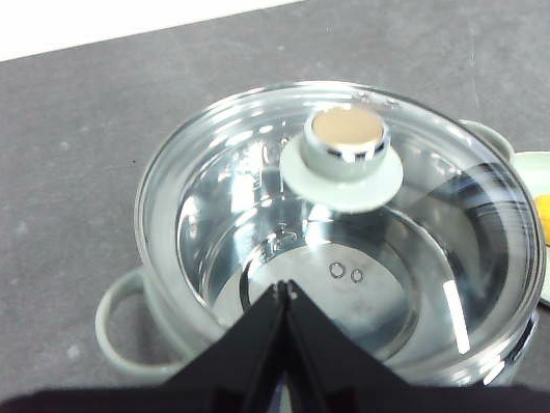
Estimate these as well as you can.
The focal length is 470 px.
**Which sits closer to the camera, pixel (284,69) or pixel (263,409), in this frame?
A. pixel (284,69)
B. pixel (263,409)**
B

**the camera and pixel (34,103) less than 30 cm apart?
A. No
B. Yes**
A

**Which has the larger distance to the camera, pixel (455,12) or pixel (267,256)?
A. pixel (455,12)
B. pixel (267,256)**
A

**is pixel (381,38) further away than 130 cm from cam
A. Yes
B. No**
B

